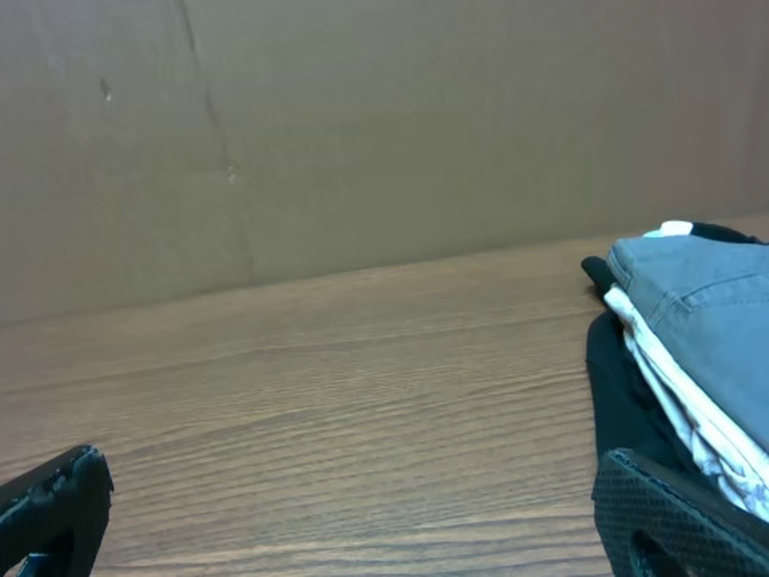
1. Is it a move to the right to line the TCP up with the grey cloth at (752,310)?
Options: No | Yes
Yes
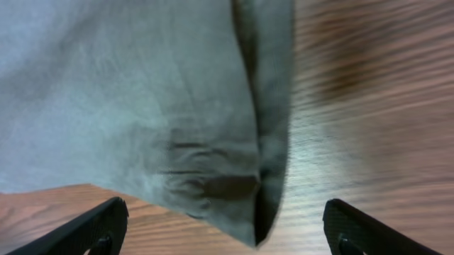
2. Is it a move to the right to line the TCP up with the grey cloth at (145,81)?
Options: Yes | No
No
